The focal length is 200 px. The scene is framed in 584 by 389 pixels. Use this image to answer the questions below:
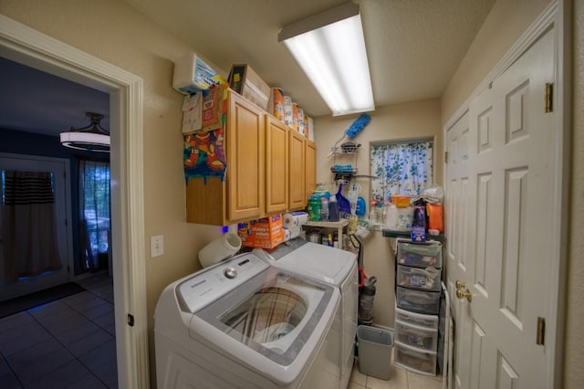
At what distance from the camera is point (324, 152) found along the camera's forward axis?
2623mm

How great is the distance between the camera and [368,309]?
6.98 ft

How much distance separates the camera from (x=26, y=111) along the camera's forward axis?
2.48 meters

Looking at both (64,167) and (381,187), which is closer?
(381,187)

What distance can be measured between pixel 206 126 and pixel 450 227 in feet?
6.93

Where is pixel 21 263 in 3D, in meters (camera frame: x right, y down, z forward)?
(-4.23, 1.08, 3.20)

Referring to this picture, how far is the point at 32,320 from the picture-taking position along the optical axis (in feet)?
8.62

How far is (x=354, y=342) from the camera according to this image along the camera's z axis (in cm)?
193

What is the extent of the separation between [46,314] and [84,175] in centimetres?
239

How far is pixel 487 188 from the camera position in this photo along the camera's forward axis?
44.1 inches

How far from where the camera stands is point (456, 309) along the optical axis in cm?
156

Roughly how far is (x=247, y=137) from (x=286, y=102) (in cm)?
79

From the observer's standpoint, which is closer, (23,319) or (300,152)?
(300,152)

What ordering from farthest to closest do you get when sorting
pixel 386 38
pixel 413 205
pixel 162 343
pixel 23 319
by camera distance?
1. pixel 23 319
2. pixel 413 205
3. pixel 386 38
4. pixel 162 343

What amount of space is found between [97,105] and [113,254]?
227cm

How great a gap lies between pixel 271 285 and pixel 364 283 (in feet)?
4.17

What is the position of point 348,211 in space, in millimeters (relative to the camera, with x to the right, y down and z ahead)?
(663, 200, 2418)

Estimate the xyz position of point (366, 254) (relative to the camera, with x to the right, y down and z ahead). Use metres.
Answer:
(0.88, 0.71, 2.42)

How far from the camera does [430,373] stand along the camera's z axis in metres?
1.82

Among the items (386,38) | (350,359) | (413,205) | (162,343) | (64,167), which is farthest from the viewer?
(64,167)

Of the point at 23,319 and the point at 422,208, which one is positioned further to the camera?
the point at 23,319

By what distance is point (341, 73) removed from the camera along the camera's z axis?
1606 millimetres

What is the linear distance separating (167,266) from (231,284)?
425 millimetres
